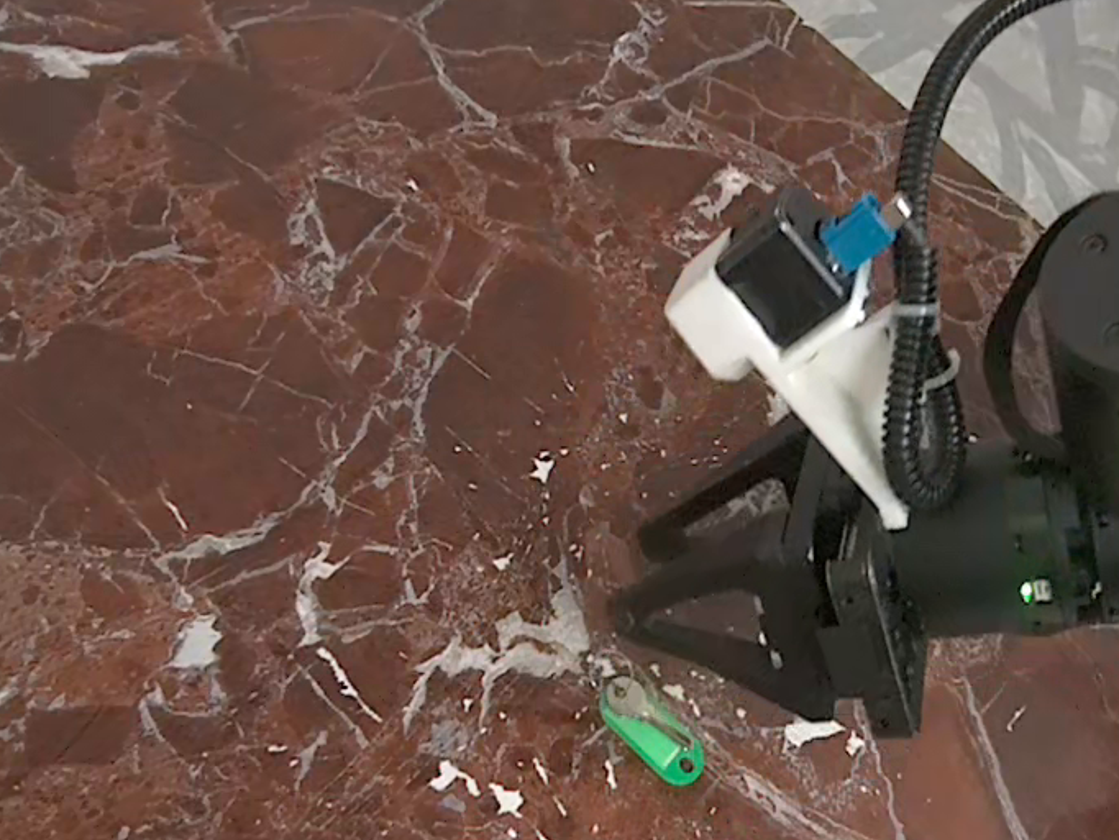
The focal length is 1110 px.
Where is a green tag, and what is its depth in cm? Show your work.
Pixel: (647, 725)
Endpoints: (603, 680), (701, 778)
Size in the image = √((701 - 603)² + (778 - 680)²) = 139 px
Physical size ≈ 5.3 cm
Depth = focal length · physical size / size in the image = 1110 · 5.3 / 139 = 42.3 cm
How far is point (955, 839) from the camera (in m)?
0.463
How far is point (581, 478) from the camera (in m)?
0.497
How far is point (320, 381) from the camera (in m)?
0.477
